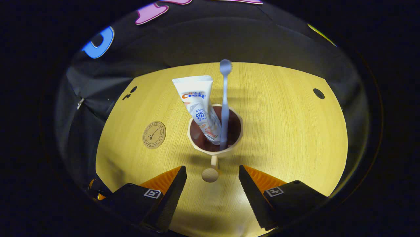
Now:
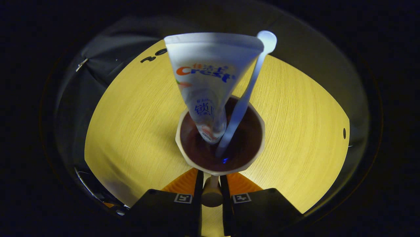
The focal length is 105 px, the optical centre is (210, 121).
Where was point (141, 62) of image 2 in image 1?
[123, 99]
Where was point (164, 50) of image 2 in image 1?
[135, 87]
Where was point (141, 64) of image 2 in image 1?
[124, 101]
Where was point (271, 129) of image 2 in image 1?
[184, 117]
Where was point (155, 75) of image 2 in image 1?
[129, 106]
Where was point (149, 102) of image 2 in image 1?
[127, 122]
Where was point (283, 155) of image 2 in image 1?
hidden
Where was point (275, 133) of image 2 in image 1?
[186, 119]
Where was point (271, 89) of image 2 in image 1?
hidden
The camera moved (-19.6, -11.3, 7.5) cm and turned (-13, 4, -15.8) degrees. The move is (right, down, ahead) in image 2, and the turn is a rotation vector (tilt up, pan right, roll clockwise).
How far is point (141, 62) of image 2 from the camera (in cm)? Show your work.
In image 1: (123, 99)
Lens distortion: too large to triangulate
Estimated depth ≈ 27.0 cm
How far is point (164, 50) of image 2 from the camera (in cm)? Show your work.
In image 1: (135, 87)
Lens distortion: too large to triangulate
Estimated depth ≈ 27.8 cm
